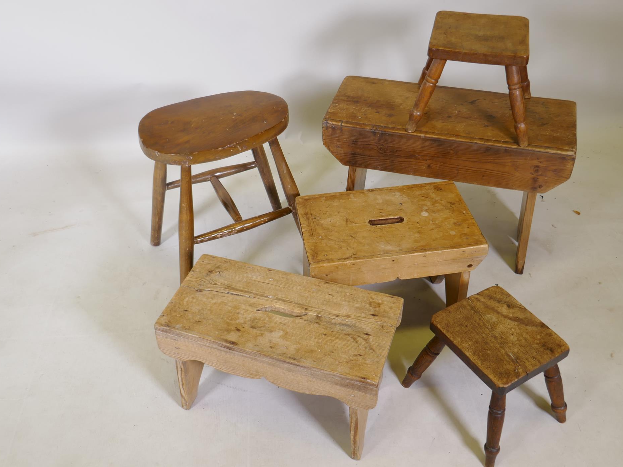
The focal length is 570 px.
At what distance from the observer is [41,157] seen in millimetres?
3088

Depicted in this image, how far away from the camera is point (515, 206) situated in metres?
2.70

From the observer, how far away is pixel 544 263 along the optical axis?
2.38m

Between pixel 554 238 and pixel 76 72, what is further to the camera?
pixel 76 72

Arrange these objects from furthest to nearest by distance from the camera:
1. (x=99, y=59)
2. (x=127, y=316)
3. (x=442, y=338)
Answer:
(x=99, y=59) > (x=127, y=316) > (x=442, y=338)

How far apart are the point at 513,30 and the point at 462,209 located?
0.70m

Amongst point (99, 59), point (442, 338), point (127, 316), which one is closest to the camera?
point (442, 338)

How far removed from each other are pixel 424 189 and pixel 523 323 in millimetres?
646

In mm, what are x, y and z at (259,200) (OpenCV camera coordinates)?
(-252, -160, 2777)

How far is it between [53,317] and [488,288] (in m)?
1.59

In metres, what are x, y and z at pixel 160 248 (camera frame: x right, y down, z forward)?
(-0.66, 0.06, 2.50)

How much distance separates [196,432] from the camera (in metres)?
1.78

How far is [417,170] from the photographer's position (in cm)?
228

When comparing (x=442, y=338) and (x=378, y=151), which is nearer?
(x=442, y=338)

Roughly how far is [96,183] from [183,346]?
1.54 metres

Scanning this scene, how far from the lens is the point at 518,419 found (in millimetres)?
1799

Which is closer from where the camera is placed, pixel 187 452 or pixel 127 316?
pixel 187 452

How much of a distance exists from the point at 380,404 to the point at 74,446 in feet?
3.14

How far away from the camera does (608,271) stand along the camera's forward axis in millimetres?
2319

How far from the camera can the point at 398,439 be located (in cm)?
175

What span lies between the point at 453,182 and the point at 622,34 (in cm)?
170

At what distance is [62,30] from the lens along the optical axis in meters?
2.81

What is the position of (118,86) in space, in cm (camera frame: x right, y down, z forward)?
(-102, -77, 301)
